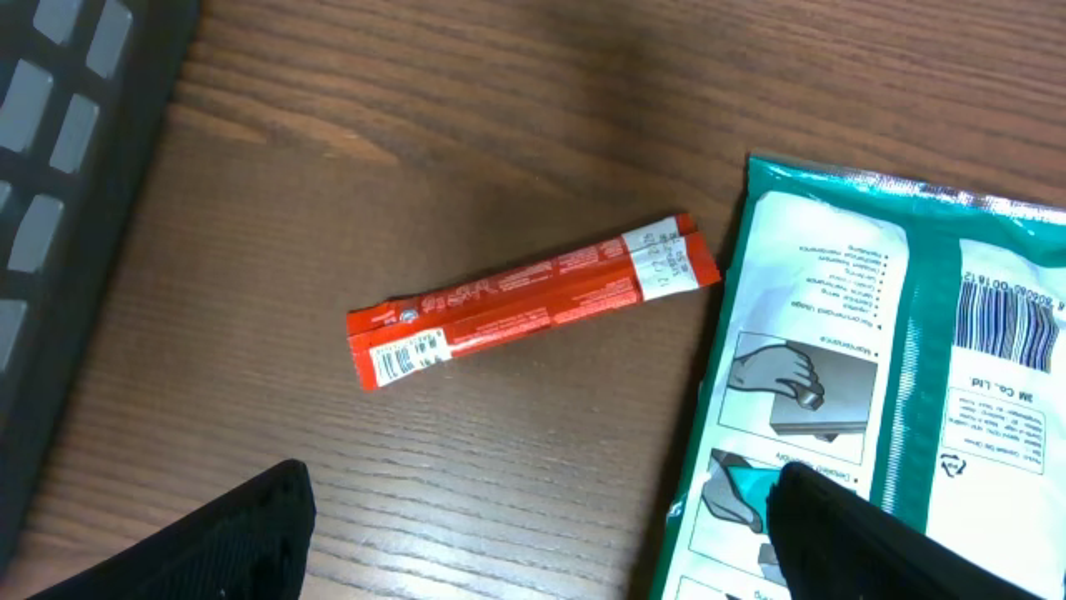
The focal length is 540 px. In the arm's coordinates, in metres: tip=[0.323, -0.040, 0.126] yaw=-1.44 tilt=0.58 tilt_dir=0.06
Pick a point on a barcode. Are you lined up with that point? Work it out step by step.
Barcode: pixel (1005, 324)
Going straight down, the gripper lands at: (517, 417)
Error right in the image ≈ 0.184 m
Error up in the image ≈ 0.039 m
Image right, in the arm's axes = (cos(yaw), sin(yaw)) = (cos(-1.44), sin(-1.44)) = (0.130, -0.991)
Image up, in the arm's axes = (-sin(yaw), cos(yaw)) = (0.991, 0.130)
Move = error right * image right + error up * image up = 0.184 * (0.130, -0.991) + 0.039 * (0.991, 0.130) = (0.063, -0.177) m
Goal = tip + move = (0.323, -0.040) + (0.063, -0.177) = (0.386, -0.217) m
Length of the move = sqrt(0.063^2 + (-0.177)^2) = 0.188 m
Lined up (within 0.02 m)? 0.188 >= 0.02, so no
